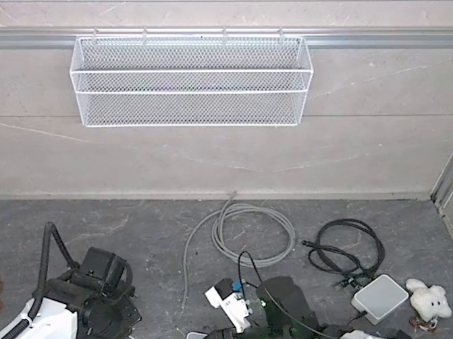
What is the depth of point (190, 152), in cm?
117.3
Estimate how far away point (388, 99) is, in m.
1.065
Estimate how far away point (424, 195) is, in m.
1.281
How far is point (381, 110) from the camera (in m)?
1.085
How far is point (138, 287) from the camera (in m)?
1.063
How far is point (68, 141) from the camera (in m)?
1.149
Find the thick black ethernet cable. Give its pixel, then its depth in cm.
(348, 247), 113.1 cm
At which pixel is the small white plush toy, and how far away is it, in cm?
(430, 302), 100.2 cm
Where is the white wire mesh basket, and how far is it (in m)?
(102, 69), 0.941 m
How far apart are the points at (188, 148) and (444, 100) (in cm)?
56.8
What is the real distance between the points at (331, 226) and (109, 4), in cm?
68.9
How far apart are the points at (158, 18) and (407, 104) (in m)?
0.569
